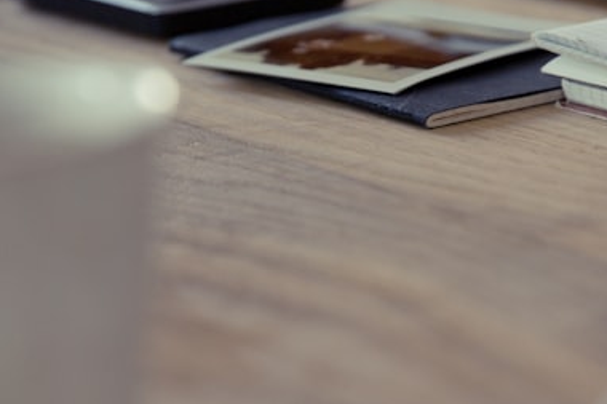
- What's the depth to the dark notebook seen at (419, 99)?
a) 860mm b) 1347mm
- a) 860mm
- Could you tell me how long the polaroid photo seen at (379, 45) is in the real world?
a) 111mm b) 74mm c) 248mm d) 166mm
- a) 111mm
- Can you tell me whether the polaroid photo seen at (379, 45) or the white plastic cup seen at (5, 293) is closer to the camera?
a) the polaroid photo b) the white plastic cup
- b) the white plastic cup
